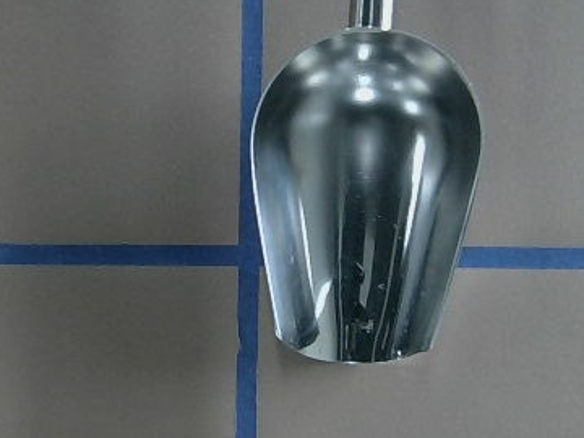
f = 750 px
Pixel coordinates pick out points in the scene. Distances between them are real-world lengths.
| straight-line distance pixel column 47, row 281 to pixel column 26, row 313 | 1.9 cm |
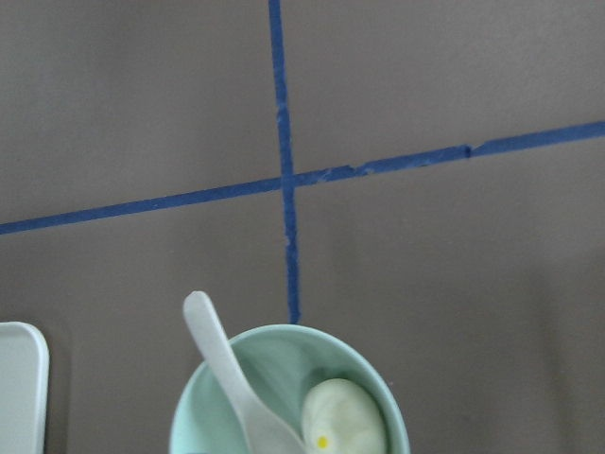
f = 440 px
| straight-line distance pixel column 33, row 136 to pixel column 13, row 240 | 10.1 cm |
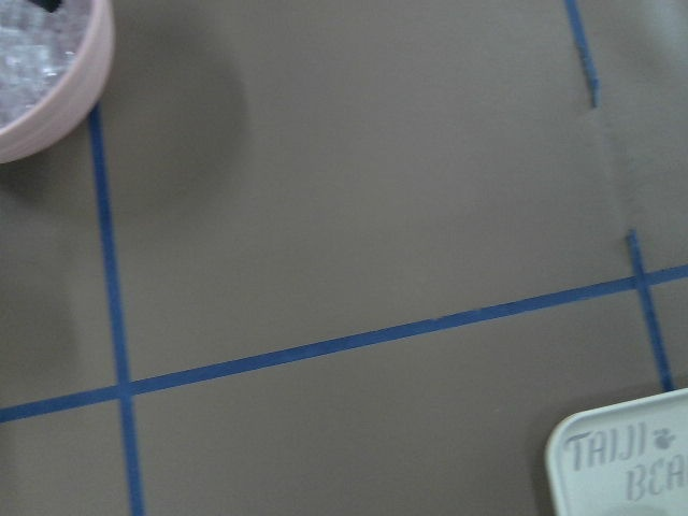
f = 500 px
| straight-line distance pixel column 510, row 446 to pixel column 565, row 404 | 5.3 cm |
